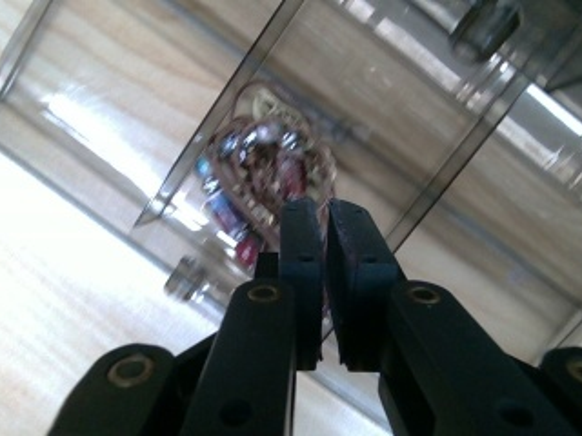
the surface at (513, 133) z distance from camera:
13.9 centimeters
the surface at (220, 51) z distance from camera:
14.1 centimeters
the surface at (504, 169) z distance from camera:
14.0 centimeters
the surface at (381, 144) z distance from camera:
14.1 centimeters
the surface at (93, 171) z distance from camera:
14.9 centimeters
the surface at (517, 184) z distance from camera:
14.1 centimeters
